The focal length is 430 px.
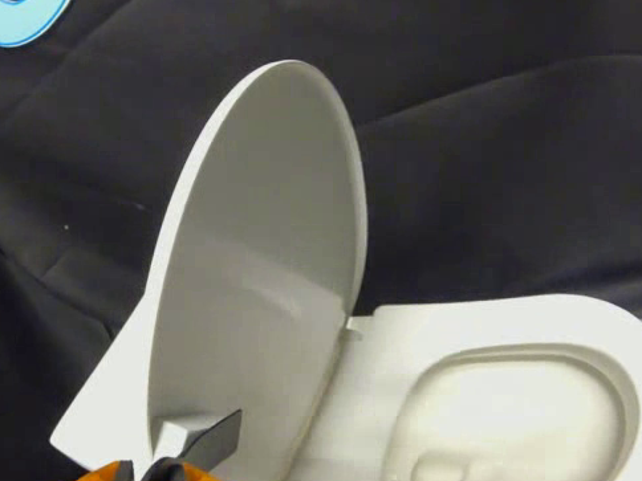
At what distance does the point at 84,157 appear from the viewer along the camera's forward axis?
802mm

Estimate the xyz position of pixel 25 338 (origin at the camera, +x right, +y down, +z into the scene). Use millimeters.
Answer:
(-803, 307, 970)

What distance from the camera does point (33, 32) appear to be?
0.582 m

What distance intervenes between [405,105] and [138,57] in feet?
1.412

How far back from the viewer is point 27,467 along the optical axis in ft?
2.709

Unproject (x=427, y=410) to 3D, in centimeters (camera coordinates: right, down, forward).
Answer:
(14.2, 21.6, 47.5)

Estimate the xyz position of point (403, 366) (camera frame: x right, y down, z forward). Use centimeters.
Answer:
(10.8, 16.5, 50.3)

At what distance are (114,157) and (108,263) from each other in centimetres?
40.9

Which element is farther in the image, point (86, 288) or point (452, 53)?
point (86, 288)

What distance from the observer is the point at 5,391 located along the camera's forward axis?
862 mm

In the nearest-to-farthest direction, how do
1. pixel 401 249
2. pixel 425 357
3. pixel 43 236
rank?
pixel 425 357, pixel 401 249, pixel 43 236

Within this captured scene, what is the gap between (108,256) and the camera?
1048 millimetres

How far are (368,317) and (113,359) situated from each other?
351 mm

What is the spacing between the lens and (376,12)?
0.523 metres

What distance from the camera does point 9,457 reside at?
79.5 cm

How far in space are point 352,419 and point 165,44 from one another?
670 millimetres

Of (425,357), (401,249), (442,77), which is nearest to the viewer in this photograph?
(425,357)

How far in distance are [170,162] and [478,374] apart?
0.665 metres

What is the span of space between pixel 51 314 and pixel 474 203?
1.116 metres

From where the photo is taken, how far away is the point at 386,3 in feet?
1.665

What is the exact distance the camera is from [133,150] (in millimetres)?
776

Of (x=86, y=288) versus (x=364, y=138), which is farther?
(x=86, y=288)

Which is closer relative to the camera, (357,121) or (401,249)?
(357,121)
